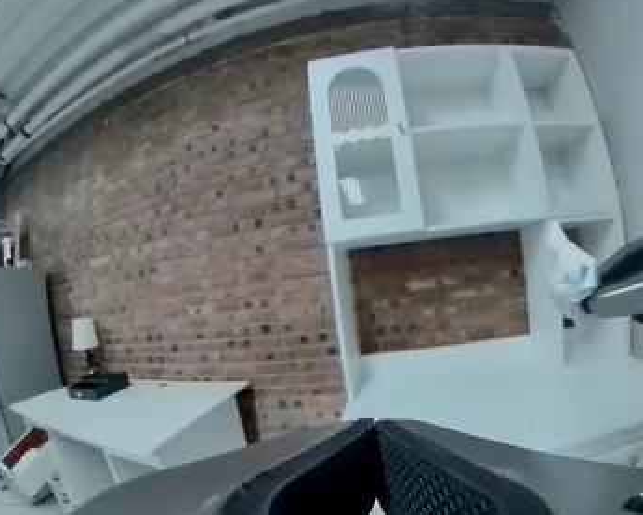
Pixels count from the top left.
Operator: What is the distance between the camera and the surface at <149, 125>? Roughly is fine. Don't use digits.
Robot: one thousand four hundred eight millimetres
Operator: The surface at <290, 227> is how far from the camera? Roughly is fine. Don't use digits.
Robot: one thousand one hundred ninety-one millimetres
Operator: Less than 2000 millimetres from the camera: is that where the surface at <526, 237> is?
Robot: yes
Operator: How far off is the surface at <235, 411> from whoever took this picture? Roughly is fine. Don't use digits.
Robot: one thousand sixty-seven millimetres
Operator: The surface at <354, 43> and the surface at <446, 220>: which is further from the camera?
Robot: the surface at <354, 43>
